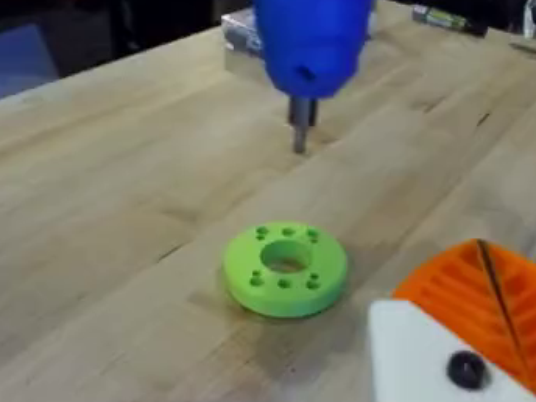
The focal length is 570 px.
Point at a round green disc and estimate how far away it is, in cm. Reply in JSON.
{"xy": [285, 257], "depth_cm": 42.9}
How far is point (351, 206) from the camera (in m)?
0.500
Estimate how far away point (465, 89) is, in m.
0.730
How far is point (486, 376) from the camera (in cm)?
11.1
